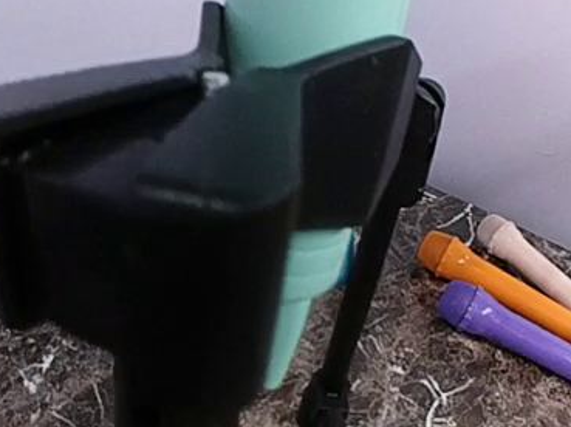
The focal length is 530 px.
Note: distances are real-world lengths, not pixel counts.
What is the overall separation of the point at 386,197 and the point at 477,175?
2.295 feet

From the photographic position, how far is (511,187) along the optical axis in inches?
31.43

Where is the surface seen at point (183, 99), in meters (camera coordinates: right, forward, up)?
(-0.012, 0.063, 0.014)

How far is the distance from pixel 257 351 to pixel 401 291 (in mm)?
530

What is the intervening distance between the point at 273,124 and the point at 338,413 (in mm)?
204

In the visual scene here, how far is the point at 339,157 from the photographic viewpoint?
0.279 ft

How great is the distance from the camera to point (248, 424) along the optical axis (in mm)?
383

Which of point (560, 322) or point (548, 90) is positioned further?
point (548, 90)

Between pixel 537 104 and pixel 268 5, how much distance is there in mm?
762

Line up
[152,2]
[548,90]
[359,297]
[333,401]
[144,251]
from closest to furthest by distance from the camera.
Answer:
[144,251] → [359,297] → [333,401] → [152,2] → [548,90]

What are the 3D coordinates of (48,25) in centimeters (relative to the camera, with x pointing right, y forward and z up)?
(-20.5, 41.6, 16.9)

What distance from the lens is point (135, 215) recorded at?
41mm

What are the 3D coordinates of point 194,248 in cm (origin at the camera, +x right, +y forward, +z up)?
(-0.7, 4.1, -0.3)

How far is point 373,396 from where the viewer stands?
0.425 meters

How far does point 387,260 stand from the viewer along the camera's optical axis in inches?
23.76

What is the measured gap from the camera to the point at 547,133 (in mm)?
737

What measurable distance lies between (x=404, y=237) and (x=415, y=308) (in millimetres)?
135

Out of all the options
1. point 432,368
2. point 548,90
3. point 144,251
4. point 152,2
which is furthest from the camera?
point 548,90

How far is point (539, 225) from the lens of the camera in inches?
31.24

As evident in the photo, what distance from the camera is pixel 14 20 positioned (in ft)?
1.256

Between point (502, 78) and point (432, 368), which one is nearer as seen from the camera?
point (432, 368)

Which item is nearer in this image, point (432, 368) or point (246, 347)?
point (246, 347)

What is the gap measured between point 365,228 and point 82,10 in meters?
0.380
